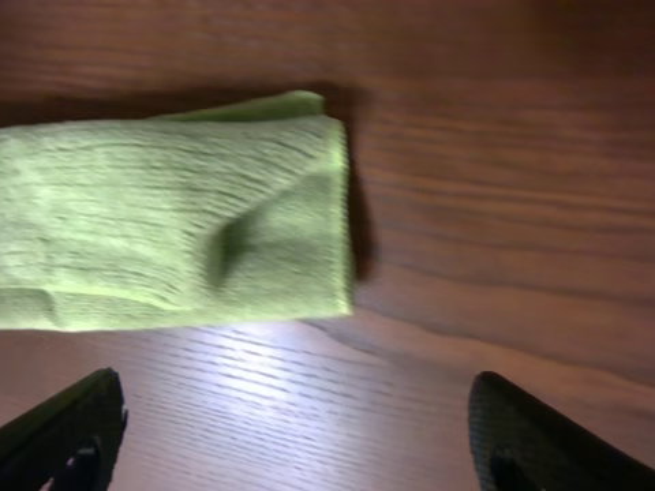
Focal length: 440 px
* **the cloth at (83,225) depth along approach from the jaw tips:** 5 inches
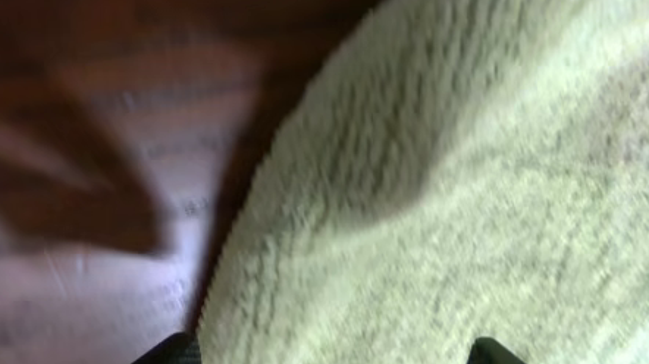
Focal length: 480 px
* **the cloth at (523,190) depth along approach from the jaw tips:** 2 inches
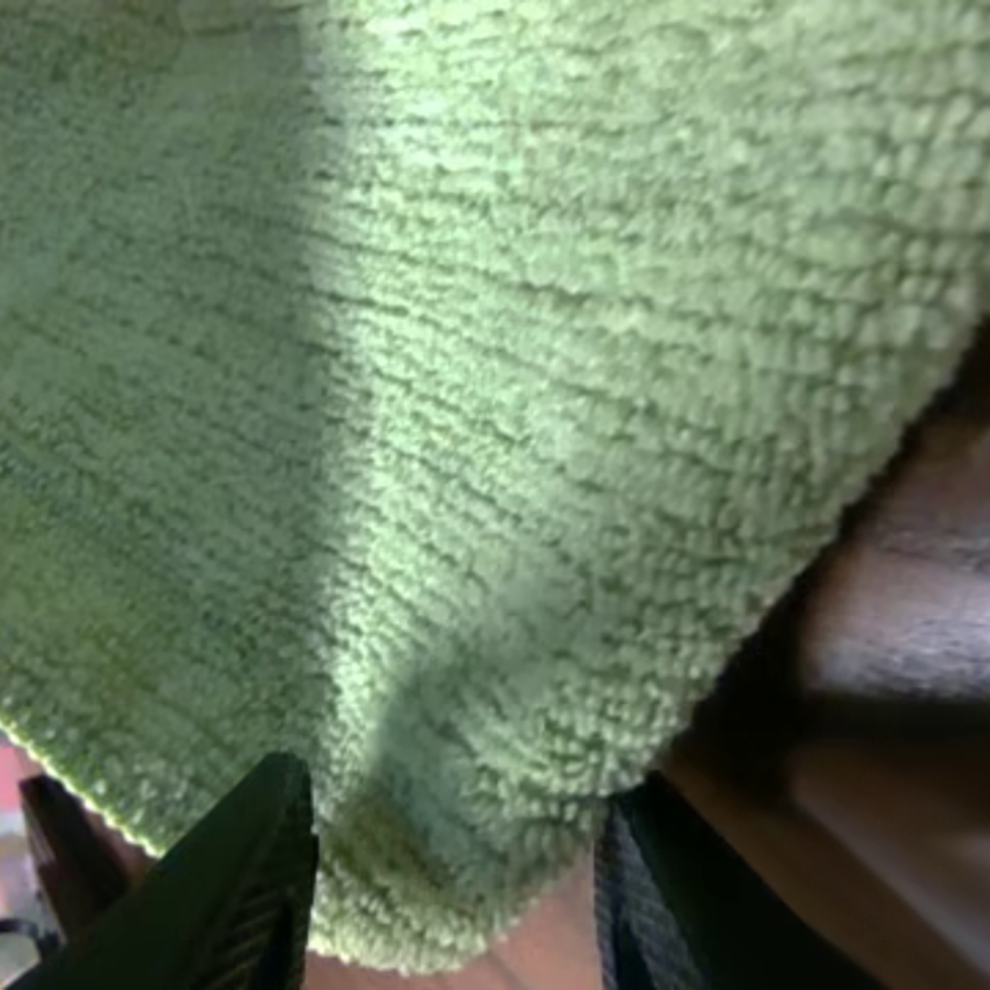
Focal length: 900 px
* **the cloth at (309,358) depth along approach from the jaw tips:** 1 inch
